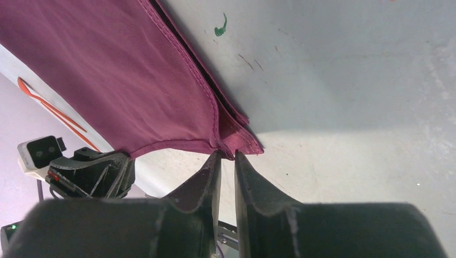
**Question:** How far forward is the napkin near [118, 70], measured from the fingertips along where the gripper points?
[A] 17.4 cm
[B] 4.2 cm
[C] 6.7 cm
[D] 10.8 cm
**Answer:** [C] 6.7 cm

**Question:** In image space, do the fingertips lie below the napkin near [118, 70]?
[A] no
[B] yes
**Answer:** [B] yes

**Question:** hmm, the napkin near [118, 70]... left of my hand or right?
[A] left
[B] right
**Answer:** [A] left

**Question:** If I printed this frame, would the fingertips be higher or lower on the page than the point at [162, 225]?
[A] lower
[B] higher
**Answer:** [B] higher

